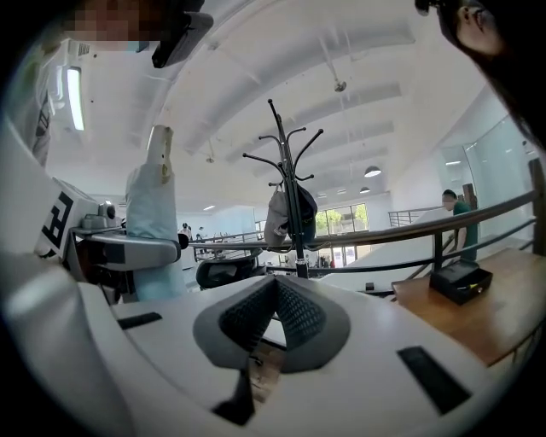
Find which of the spot at column 262, row 286 and the grey cap at column 285, row 212 lies farther from the camera.
=> The grey cap at column 285, row 212
Can you tell how far the black coat stand at column 291, row 196 is from the camera? Roughly is fine. Don't use digits.
=> Five hundred thirty-five millimetres
The spot at column 230, row 154 vs the spot at column 275, row 205, which is nearer the lens?
=> The spot at column 275, row 205
What's the distance from my viewpoint to the spot at column 341, row 131? Roughly is fine. Don't use digits.
=> Three thousand two hundred thirty millimetres
How far into the scene is the spot at column 287, row 197, counting from the camera? Roughly is fine. Don't use digits.
=> Five hundred thirty-eight millimetres
Compared with the spot at column 366, row 144, is the spot at column 327, row 124 farther from the camera? Return a boolean.
=> False
Using depth, how far is the spot at column 366, row 144 from the grey cap at column 285, row 212? Roughly is fine. Don't use digits.
=> Four thousand nine hundred forty-six millimetres
